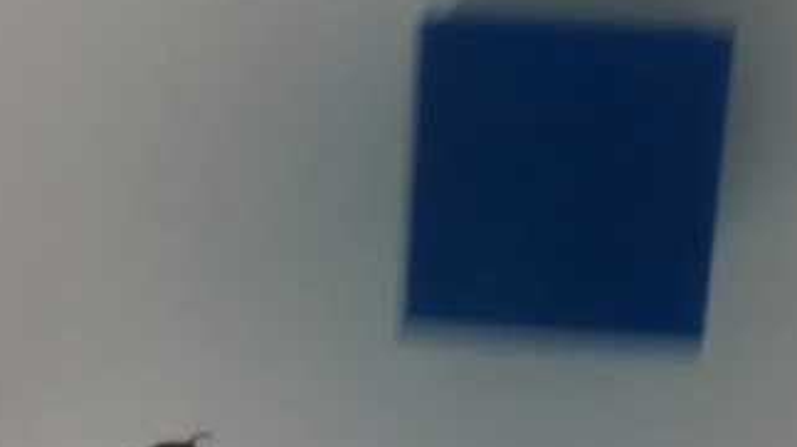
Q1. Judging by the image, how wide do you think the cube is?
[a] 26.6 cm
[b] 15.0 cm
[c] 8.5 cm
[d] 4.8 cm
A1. [d]

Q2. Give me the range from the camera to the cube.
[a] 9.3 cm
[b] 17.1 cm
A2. [b]

